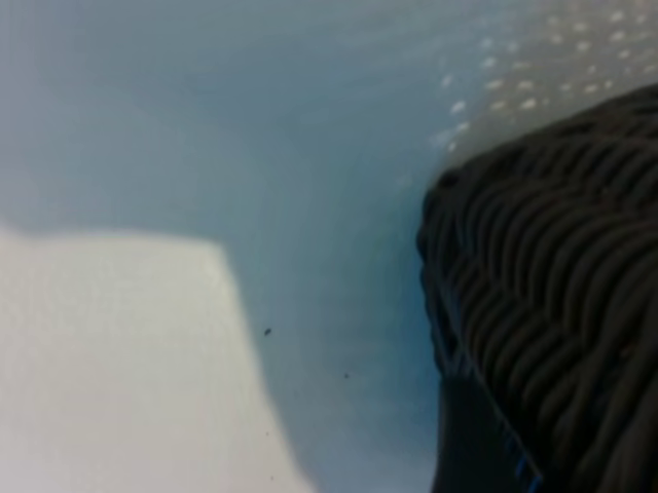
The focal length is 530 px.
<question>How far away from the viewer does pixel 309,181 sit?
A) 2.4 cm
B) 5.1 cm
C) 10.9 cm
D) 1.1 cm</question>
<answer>C) 10.9 cm</answer>
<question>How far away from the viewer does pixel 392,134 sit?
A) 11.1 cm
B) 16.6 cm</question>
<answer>A) 11.1 cm</answer>
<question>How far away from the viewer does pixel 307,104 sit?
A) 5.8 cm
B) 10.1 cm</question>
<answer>B) 10.1 cm</answer>
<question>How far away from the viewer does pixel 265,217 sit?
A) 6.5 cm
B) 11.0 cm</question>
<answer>B) 11.0 cm</answer>
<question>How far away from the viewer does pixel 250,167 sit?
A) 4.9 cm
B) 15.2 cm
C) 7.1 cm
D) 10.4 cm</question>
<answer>D) 10.4 cm</answer>
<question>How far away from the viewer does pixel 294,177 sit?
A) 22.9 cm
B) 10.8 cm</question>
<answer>B) 10.8 cm</answer>
